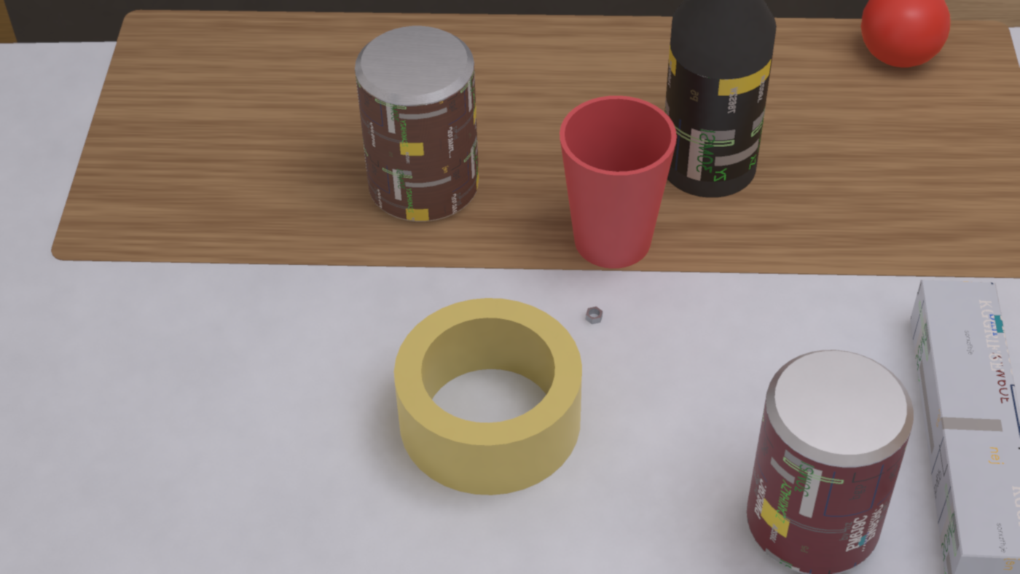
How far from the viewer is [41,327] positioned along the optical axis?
97.8cm

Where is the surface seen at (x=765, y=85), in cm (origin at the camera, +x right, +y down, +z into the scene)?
(16.1, -12.7, 99.0)

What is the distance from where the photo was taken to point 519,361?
938mm

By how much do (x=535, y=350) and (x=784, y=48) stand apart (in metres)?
0.359

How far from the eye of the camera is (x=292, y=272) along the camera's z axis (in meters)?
1.006

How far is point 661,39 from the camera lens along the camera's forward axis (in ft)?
3.781

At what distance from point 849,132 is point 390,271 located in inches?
13.18

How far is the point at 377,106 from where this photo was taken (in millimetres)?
962

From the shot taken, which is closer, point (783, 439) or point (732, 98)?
point (783, 439)

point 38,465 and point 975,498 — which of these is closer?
point 975,498

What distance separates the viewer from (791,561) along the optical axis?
84.5 centimetres

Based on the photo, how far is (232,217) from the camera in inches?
40.86

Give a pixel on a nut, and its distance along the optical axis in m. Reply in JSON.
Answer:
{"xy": [594, 311], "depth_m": 0.977}

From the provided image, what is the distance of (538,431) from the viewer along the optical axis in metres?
0.860

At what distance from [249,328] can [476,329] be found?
15.2 cm

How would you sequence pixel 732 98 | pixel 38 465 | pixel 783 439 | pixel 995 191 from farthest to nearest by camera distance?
pixel 995 191
pixel 732 98
pixel 38 465
pixel 783 439

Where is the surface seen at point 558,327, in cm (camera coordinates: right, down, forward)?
(2.8, 2.3, 90.9)

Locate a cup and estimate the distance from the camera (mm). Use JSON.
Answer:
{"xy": [613, 197], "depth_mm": 943}

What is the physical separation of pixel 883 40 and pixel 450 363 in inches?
15.84
